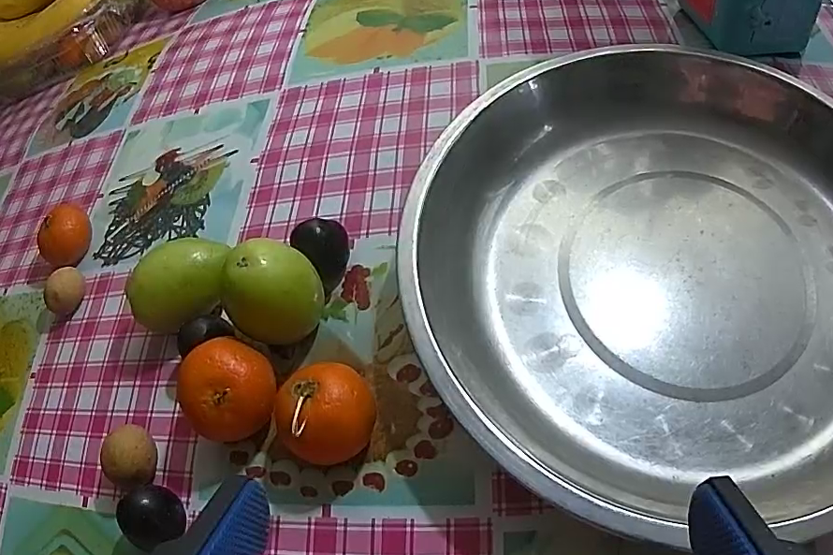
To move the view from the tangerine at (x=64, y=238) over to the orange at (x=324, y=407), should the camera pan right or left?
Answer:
right
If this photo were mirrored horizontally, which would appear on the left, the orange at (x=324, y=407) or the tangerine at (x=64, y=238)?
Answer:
the orange
